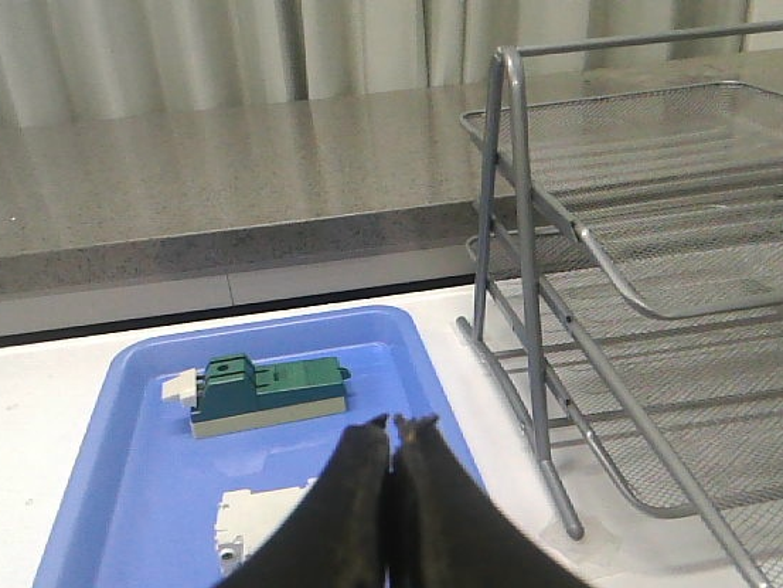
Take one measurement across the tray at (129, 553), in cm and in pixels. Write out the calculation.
Physical span: about 29.4 cm
Edges: (53, 531), (428, 357)
Span in the image = sqrt((428 - 53)^2 + (531 - 357)^2) = 413 px
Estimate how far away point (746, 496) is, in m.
0.399
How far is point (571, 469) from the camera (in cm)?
48.8
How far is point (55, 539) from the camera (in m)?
0.421
